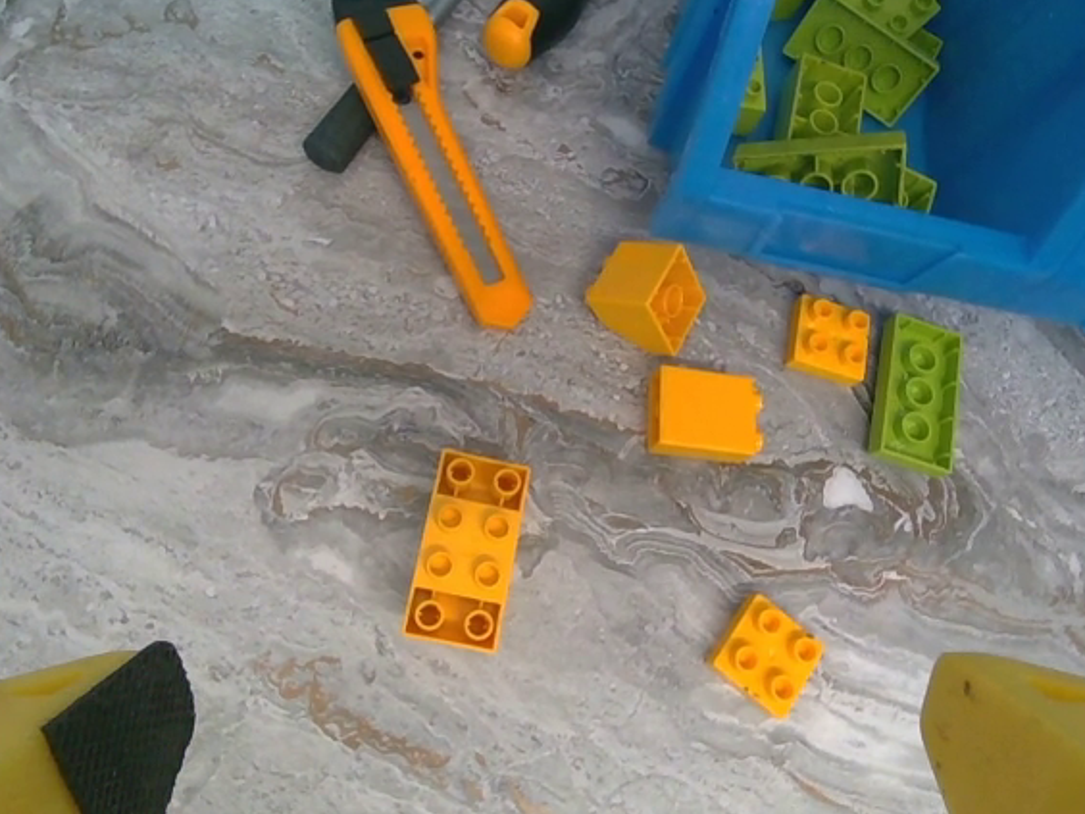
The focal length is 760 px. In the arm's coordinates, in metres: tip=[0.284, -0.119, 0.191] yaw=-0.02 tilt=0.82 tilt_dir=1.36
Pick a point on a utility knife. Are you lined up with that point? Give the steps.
Utility knife: pixel (433, 158)
Spot straight below the gripper: (449, 690)
Error right in the image ≈ -0.015 m
Error up in the image ≈ 0.199 m
Image right, in the arm's axes = (cos(yaw), sin(yaw)) = (cos(-0.02), sin(-0.02)) = (1.000, -0.020)
Image up, in the arm's axes = (-sin(yaw), cos(yaw)) = (0.020, 1.000)
Move = error right * image right + error up * image up = -0.015 * (1.000, -0.020) + 0.199 * (0.020, 1.000) = (-0.011, 0.199) m
Target = tip + move = (0.284, -0.119) + (-0.011, 0.199) = (0.273, 0.080) m
Length of the move = sqrt((-0.011)^2 + 0.199^2) = 0.199 m
Lined up (within 0.02 m)? 0.199 >= 0.02, so no
